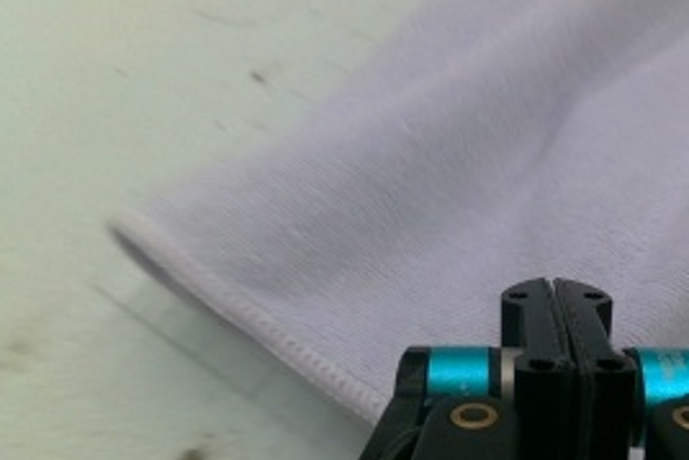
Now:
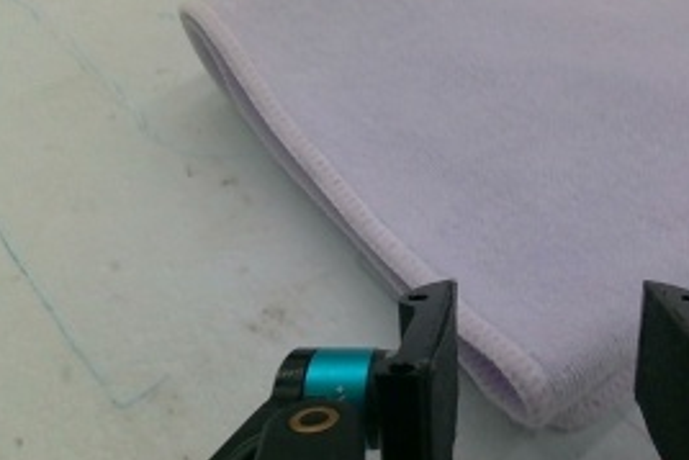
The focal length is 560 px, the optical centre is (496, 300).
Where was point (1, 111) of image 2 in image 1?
out of view
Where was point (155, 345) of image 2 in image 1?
out of view
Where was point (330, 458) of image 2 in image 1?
on the gripper
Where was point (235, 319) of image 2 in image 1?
out of view
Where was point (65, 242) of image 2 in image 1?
out of view
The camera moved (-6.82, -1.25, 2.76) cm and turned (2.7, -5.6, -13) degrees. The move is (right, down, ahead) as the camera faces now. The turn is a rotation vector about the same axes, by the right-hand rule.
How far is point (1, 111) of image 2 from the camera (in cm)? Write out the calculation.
Same point in image 1: out of view, so can't triangulate
Estimated depth ≈ 19.4 cm
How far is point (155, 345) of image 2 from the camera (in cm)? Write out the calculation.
Same point in image 1: out of view, so can't triangulate
Estimated depth ≈ 14.9 cm
